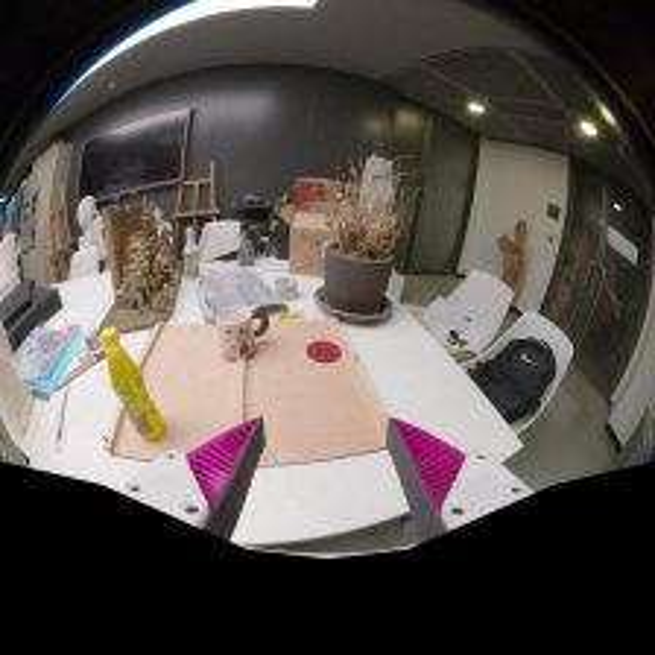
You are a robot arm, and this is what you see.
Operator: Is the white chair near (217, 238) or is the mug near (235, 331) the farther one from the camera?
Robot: the white chair
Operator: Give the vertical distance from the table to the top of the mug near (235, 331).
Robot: 10.8 cm
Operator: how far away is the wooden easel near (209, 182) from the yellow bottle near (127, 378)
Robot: 254.9 cm
